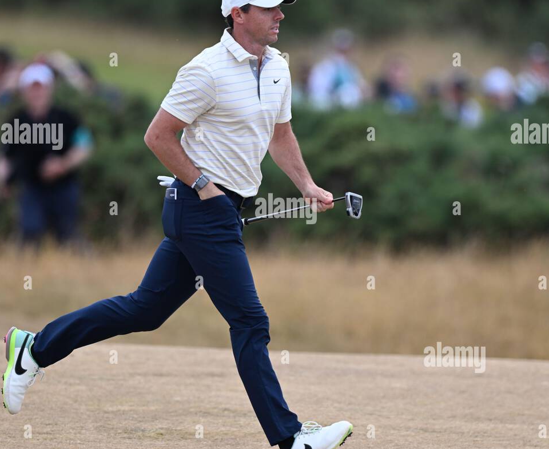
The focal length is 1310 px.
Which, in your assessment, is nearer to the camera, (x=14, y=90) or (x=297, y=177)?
(x=297, y=177)

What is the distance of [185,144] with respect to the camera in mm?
6543

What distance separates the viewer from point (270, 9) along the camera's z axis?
645 centimetres

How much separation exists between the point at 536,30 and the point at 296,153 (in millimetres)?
39063

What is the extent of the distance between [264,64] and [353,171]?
10.1 m

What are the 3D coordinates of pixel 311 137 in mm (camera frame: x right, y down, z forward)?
(494, -1146, 17241)

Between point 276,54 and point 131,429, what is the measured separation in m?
2.28

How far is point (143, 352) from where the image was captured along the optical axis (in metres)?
9.72

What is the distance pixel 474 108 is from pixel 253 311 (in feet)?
46.0

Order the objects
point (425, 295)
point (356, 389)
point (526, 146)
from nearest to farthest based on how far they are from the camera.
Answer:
point (356, 389) < point (425, 295) < point (526, 146)

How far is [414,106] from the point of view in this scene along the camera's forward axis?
19451 mm

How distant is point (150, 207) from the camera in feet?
52.7

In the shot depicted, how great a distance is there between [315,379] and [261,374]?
259 centimetres

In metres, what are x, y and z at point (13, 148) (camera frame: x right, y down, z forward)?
(-2.73, -0.79, 13.72)

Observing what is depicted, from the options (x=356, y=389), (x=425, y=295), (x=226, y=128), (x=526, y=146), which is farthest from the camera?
(x=526, y=146)

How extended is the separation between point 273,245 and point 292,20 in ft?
108

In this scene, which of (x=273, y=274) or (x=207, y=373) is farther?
(x=273, y=274)

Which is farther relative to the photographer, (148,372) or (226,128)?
(148,372)

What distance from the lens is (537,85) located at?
19.5 metres

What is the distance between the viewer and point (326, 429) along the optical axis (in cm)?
644

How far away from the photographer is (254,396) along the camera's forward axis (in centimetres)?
643

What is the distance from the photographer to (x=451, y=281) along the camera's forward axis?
14.4 meters

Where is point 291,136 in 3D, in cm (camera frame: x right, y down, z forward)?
(9, -47, 702)
